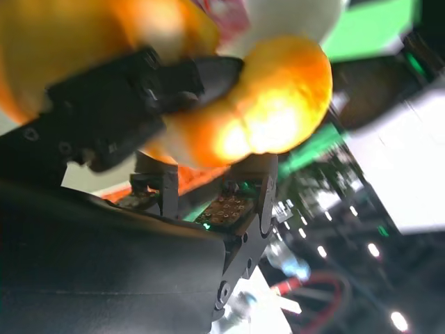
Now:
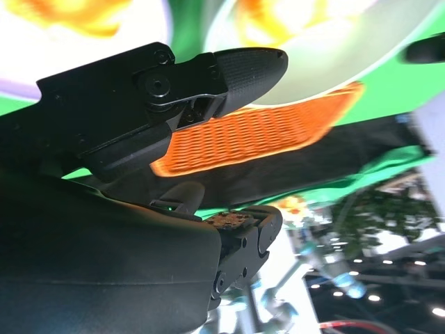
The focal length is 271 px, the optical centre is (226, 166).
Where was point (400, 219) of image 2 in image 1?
[332, 180]
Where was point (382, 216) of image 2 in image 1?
[318, 180]
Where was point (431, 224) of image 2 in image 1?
[357, 178]
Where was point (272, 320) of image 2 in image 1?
[232, 312]
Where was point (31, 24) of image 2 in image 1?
out of view
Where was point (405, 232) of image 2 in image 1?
[338, 189]
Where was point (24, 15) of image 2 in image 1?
out of view
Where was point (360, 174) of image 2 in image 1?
[288, 162]
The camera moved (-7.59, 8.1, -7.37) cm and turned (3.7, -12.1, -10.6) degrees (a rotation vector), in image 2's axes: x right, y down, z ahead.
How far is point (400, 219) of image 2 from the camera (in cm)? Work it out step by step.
In image 1: (332, 180)
Lens distortion: small
Corrected for the turn = (332, 180) rotated by (-3.7, 12.1, 10.6) degrees = (399, 228)
Parallax in y = 228 - 219 = 9 px, too small to triangulate
Estimated depth ~ 386.0 cm
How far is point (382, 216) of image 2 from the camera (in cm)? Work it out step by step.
In image 1: (318, 180)
Lens distortion: small
Corrected for the turn = (318, 180) rotated by (-3.7, 12.1, 10.6) degrees = (382, 224)
Parallax in y = 224 - 216 = 8 px, too small to triangulate
Estimated depth ~ 397.8 cm
